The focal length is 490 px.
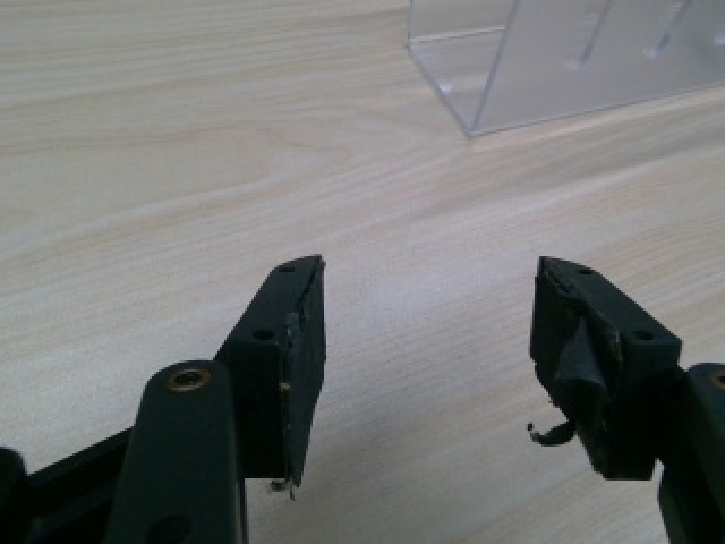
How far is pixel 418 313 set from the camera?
15.1cm

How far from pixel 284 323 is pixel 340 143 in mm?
125

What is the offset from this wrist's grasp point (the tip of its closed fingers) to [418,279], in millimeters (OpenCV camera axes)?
(2, -5, 44)

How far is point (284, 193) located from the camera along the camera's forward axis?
17.2cm

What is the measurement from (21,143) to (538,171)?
0.187 m

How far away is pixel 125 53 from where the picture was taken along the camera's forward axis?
0.207m

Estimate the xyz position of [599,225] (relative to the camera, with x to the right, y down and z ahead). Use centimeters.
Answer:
(8.7, -1.7, 17.5)

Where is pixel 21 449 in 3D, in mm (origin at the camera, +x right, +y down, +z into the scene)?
(-82, 43, 123)

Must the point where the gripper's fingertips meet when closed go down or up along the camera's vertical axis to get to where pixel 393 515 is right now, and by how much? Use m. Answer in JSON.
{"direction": "down", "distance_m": 0.052}

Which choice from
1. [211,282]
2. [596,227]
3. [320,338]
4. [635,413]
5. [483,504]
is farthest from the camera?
[596,227]

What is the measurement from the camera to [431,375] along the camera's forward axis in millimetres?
140

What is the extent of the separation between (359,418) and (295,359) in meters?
0.062

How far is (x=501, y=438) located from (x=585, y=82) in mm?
142

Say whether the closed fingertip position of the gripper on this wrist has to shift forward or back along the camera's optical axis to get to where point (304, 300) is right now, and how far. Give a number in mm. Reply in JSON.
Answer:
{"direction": "back", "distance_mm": 27}

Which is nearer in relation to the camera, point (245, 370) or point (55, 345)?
point (245, 370)

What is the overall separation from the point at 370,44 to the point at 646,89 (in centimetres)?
12.4

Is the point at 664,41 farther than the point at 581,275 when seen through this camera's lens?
Yes

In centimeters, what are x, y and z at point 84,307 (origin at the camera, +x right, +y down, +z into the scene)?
(-7.9, 1.0, 14.4)

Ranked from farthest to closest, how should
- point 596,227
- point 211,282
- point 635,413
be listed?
1. point 596,227
2. point 211,282
3. point 635,413

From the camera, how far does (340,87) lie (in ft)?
0.676

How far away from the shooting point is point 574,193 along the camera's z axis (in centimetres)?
18.3

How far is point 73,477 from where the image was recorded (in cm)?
6.4

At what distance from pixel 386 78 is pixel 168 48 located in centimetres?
9.2

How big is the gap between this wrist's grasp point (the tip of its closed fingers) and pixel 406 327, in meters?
0.036

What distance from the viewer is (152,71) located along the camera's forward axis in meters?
0.202

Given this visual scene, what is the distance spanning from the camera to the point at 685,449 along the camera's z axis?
65mm

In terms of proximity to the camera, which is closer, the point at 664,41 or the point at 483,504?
the point at 483,504
